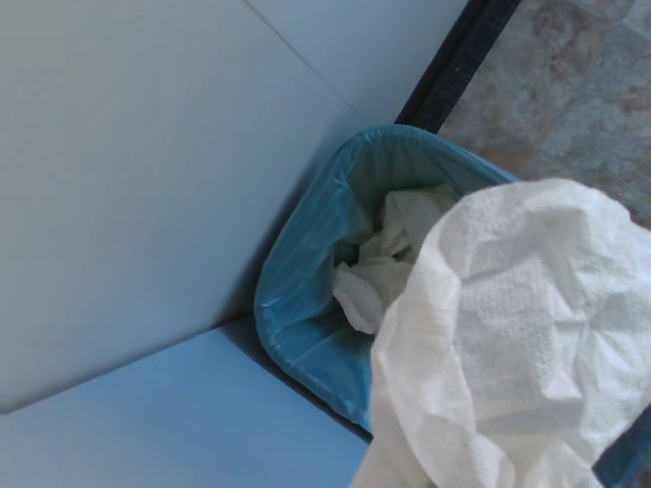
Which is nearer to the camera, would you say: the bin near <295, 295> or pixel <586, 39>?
The bin near <295, 295>

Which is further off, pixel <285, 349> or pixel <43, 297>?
Pixel <285, 349>

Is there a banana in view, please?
No, there isn't.

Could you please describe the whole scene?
The camera looks down at a bin with a blue plastic liner, standing in a corner beside pale panels. Crumpled white paper lies inside it, and a large piece of white, textured paper or cloth is in the foreground. A mottled brown and grey floor is visible at the upper right.

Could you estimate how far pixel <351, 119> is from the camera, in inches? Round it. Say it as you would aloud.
Twenty-three inches

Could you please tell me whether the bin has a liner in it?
Yes, the bin is lined with a blue plastic bag.

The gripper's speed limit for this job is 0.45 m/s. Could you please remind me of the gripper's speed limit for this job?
0.45 m/s.

